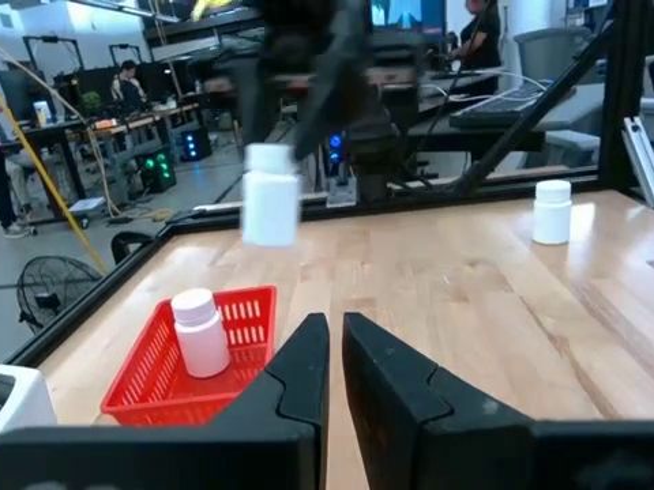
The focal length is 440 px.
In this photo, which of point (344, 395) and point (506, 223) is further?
point (506, 223)

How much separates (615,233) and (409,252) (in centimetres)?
24.1

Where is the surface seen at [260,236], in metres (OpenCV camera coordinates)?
(-0.046, -0.006, 0.304)

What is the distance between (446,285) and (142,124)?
4.30 metres

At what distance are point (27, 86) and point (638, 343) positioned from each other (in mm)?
4634

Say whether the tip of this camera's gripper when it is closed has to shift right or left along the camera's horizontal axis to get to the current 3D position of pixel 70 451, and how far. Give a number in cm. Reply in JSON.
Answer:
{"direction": "left", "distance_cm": 2.1}

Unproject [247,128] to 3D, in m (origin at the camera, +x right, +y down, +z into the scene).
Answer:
(-0.057, -0.083, 0.311)

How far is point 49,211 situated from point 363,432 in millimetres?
4928

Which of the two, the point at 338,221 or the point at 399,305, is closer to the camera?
the point at 399,305

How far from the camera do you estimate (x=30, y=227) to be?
4.06 metres

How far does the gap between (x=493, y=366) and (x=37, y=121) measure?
4465mm

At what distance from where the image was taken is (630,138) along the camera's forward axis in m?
0.66

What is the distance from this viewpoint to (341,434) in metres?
0.30

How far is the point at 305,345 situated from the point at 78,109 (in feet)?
14.46

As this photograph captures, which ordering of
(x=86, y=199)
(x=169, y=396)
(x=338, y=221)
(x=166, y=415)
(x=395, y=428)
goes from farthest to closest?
(x=86, y=199), (x=338, y=221), (x=169, y=396), (x=166, y=415), (x=395, y=428)

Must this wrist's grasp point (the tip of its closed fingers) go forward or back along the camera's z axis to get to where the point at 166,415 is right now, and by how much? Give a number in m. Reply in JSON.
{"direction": "forward", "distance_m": 0.161}

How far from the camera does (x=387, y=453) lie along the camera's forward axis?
73mm

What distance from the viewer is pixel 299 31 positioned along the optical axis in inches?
12.74

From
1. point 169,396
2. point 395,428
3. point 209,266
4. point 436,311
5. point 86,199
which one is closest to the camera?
point 395,428

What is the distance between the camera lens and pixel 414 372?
0.238ft

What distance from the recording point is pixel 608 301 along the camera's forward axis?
42.2 centimetres

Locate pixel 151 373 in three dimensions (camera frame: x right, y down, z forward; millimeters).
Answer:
(-142, 104, 345)

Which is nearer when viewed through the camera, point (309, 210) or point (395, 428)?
point (395, 428)

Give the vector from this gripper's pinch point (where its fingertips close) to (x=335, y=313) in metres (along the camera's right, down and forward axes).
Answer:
(0.007, 0.051, 0.348)

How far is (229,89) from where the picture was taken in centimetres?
33.6

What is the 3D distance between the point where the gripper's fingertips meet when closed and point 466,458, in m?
0.06

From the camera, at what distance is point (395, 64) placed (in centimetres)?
32.4
